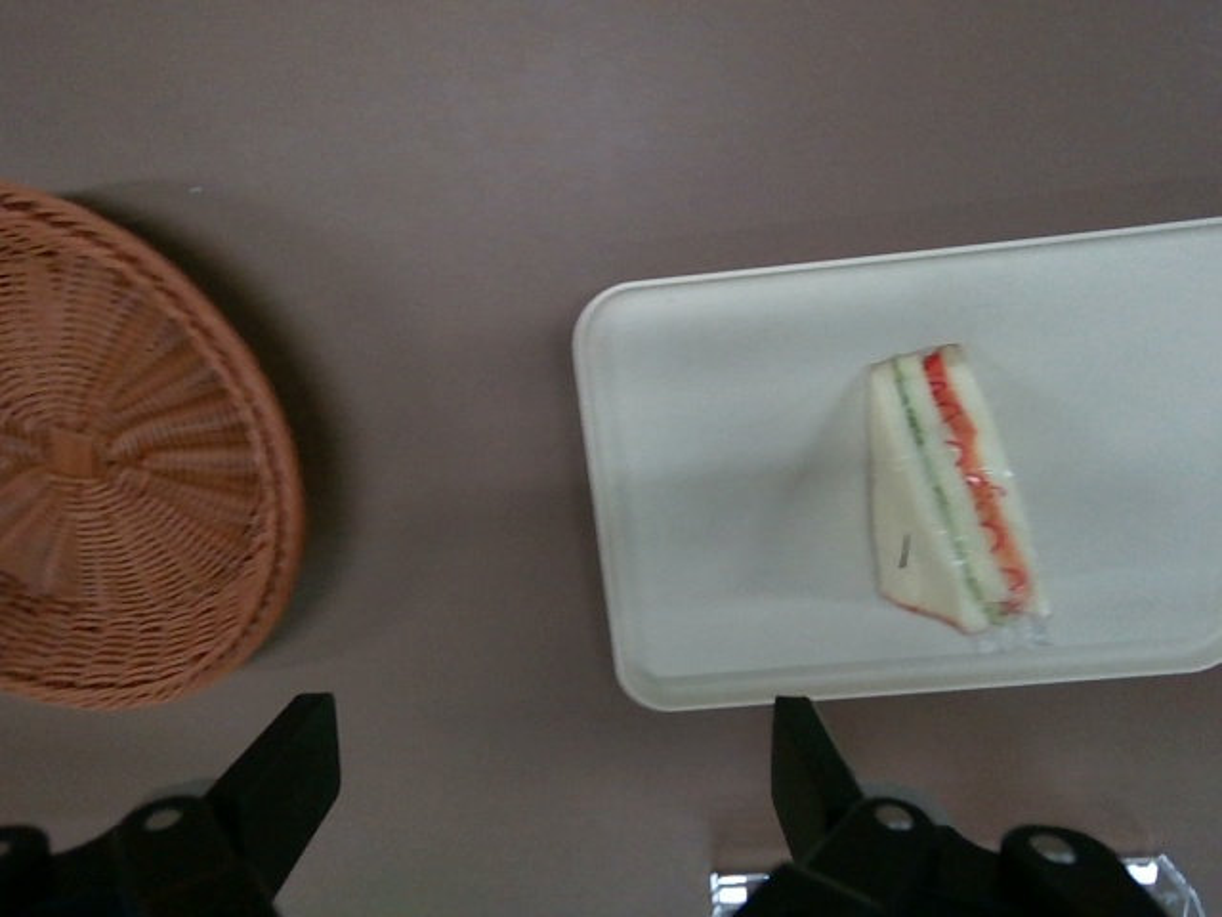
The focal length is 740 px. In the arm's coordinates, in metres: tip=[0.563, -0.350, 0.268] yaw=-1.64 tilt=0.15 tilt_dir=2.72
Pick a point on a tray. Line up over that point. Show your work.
Tray: at (726, 497)
Where the gripper would land: (614, 422)
Gap right in the image: about 0.063 m
Gap up in the image: about -0.045 m
Image right, in the arm's axes = (cos(yaw), sin(yaw)) = (cos(-1.64), sin(-1.64)) = (-0.069, -0.998)
Image up, in the arm's axes = (-sin(yaw), cos(yaw)) = (0.998, -0.069)
Move = gap right * image right + gap up * image up = 0.063 * (-0.069, -0.998) + (-0.045) * (0.998, -0.069) = (-0.049, -0.060) m
Goal = tip + move = (0.563, -0.350) + (-0.049, -0.060) = (0.514, -0.410) m
Length of the move = sqrt((-0.049)^2 + (-0.060)^2) = 0.077 m
Lined up already (within 0.02 m)? 0.077 >= 0.02, so no
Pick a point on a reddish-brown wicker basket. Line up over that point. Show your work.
Reddish-brown wicker basket: at (115, 497)
Where the gripper would land: (614, 422)
Gap right in the image: about -0.292 m
Gap up in the image: about -0.043 m
Image right, in the arm's axes = (cos(yaw), sin(yaw)) = (cos(-1.64), sin(-1.64)) = (-0.069, -0.998)
Image up, in the arm's axes = (-sin(yaw), cos(yaw)) = (0.998, -0.069)
Move = gap right * image right + gap up * image up = -0.292 * (-0.069, -0.998) + (-0.043) * (0.998, -0.069) = (-0.023, 0.294) m
Goal = tip + move = (0.563, -0.350) + (-0.023, 0.294) = (0.540, -0.056) m
Length of the move = sqrt((-0.023)^2 + 0.294^2) = 0.295 m
Lined up already (within 0.02 m)? 0.295 >= 0.02, so no
